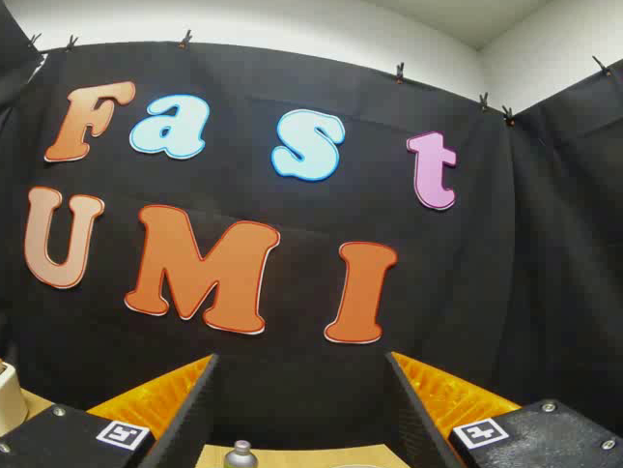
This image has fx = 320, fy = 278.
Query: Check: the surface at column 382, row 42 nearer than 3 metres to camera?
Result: yep
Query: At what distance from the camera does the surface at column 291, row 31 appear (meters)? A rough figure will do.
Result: 1.14
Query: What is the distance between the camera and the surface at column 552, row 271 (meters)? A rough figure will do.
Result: 0.73
